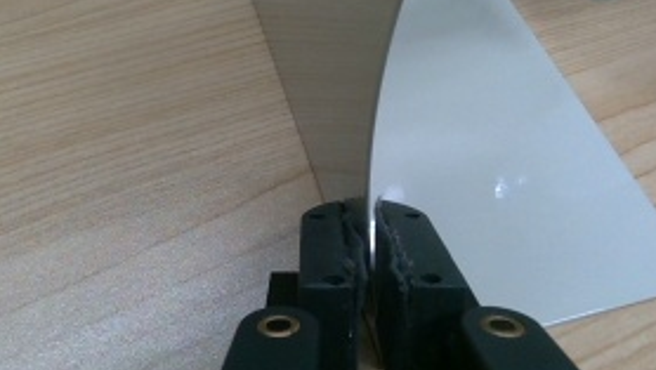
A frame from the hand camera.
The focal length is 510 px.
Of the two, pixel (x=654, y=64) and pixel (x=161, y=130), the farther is pixel (x=654, y=64).
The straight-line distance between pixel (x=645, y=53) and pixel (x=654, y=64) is 0.006 m.
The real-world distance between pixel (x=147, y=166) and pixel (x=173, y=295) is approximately 0.035 m.
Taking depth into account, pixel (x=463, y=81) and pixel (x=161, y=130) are 0.087 m apart.
